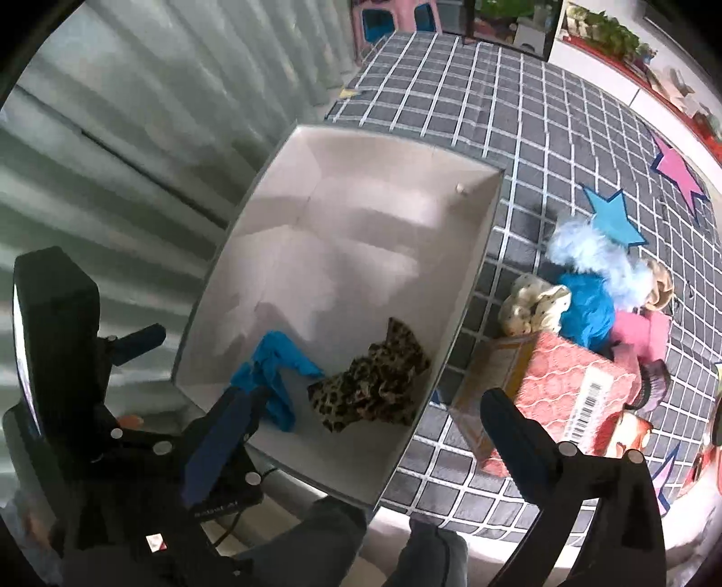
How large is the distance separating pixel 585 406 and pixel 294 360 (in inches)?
9.00

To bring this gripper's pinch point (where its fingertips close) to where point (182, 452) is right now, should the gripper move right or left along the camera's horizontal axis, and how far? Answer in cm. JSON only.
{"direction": "left", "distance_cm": 5.5}

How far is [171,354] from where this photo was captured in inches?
30.63

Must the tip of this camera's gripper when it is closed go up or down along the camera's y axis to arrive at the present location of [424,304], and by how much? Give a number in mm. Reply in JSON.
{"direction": "up", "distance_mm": 40}

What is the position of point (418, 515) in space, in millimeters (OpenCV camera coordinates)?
(56, 216, 226)

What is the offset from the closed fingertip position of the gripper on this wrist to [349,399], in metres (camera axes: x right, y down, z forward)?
(-0.013, 0.037, 0.086)

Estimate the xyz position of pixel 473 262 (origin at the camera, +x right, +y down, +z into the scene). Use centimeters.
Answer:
(9.2, -3.9, 22.0)

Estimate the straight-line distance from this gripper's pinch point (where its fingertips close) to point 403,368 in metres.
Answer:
0.075

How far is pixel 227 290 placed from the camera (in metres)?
0.237

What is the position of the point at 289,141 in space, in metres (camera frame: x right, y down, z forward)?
(-0.072, -0.161, 0.228)

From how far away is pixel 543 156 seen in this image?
0.270 m

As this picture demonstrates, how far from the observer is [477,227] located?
27.0 centimetres

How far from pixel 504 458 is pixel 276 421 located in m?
0.210

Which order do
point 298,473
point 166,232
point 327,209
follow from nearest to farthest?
point 298,473
point 327,209
point 166,232

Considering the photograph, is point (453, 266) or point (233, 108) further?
point (233, 108)

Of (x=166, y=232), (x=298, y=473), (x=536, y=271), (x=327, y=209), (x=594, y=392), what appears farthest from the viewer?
(x=166, y=232)

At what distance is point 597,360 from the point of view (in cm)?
10.5

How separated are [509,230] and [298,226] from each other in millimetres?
238

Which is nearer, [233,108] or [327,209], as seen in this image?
[327,209]

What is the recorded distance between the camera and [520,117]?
0.283 m

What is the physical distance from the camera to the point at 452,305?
264 millimetres

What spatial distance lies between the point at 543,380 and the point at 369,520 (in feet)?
1.742

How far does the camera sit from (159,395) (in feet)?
2.471

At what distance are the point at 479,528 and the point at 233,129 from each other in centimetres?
104.4

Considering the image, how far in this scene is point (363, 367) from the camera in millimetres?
221

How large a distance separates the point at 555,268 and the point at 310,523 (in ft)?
1.680
